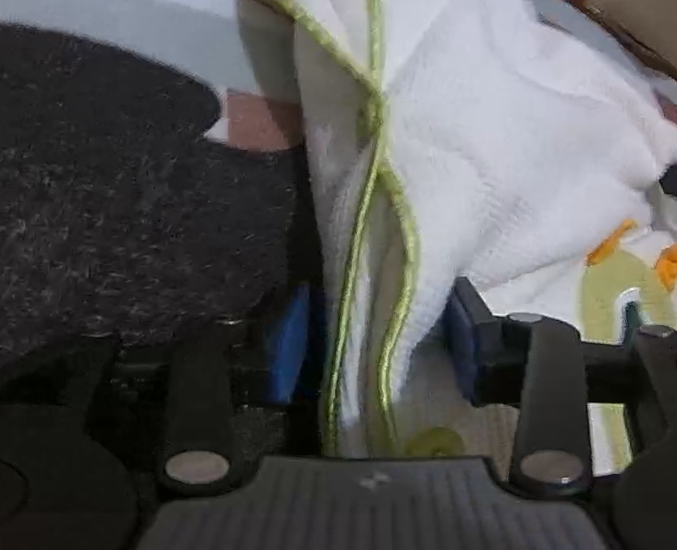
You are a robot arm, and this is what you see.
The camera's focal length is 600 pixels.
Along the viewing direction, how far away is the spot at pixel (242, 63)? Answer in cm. 19.2 cm
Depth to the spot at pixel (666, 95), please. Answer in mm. 486 mm
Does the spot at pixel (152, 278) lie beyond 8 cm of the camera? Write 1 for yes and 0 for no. 1
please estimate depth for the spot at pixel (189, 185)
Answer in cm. 16.6 cm
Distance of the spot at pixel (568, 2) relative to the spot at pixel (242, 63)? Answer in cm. 33.0 cm
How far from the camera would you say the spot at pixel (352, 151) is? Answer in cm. 16.1 cm
